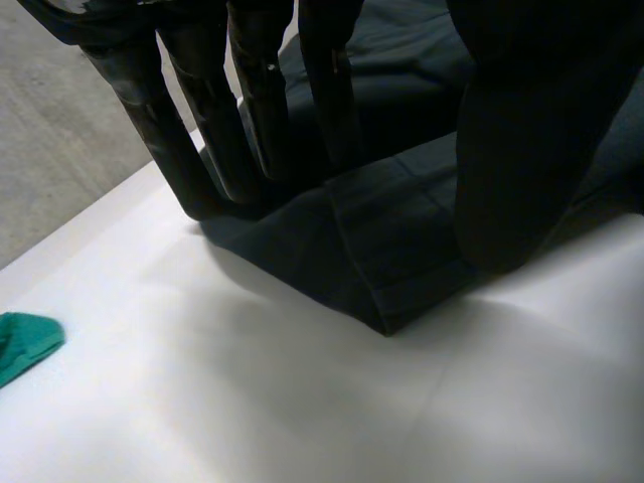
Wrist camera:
The photo places the point at x=498, y=306 at a depth of 13 centimeters.
The distance of the point at x=20, y=343 from the point at x=498, y=306 is about 26 centimeters.
In camera coordinates, the point at x=20, y=343 has a depth of 23 centimeters.
The distance between the lens and the point at x=81, y=161 is 52 centimeters.
Looking through the camera, the point at x=41, y=446 is about 17 centimeters away.
Of the point at x=40, y=35 and the point at x=122, y=328, the camera is farther from the point at x=40, y=35.
Going straight from the point at x=81, y=161 to the point at x=519, y=343 covers 57 centimeters.
The photo places the point at x=519, y=343 at a depth of 11 centimeters.
